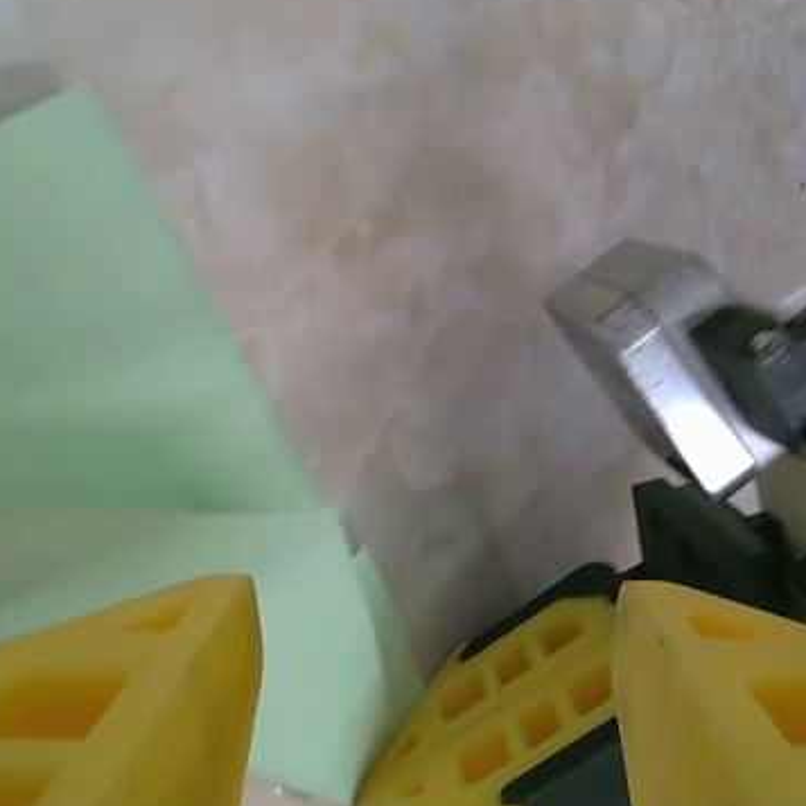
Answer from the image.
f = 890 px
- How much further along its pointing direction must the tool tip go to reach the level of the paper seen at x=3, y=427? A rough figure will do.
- 4 cm
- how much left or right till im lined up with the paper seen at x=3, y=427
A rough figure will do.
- 6 cm left
